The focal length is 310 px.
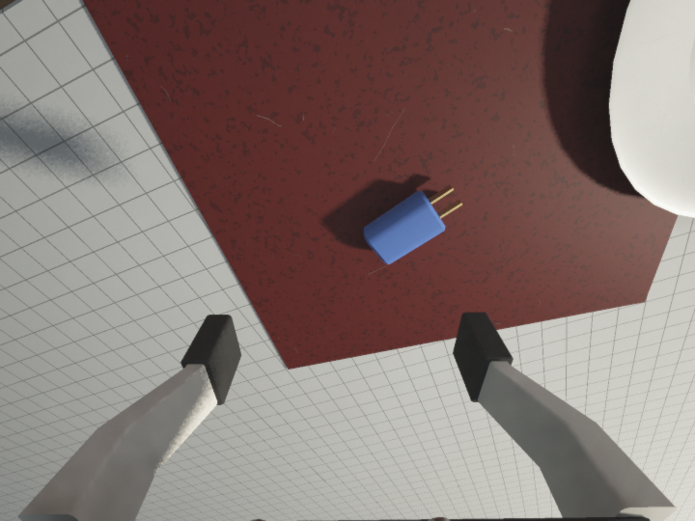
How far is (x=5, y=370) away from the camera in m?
0.299

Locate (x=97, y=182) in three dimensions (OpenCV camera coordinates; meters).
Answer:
(-0.163, -0.050, 0.202)

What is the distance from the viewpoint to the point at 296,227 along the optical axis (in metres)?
0.223

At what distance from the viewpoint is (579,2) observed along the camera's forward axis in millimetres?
158

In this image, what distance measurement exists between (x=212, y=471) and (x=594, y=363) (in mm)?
487

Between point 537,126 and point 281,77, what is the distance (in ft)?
0.507

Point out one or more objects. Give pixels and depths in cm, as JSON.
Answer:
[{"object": "plug", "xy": [407, 225], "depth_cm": 20.2}]

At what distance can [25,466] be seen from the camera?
0.402 metres

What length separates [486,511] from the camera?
541 millimetres

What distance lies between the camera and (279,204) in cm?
21.2

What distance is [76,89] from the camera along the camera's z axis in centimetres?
17.3

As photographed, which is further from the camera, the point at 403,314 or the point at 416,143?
the point at 403,314

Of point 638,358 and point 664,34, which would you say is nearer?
point 664,34

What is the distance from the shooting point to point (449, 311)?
273 millimetres

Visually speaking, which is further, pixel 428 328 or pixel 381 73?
pixel 428 328

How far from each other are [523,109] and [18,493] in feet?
2.482

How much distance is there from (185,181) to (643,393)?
0.511 metres

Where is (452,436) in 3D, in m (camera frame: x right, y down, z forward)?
(0.133, 0.224, 0.395)
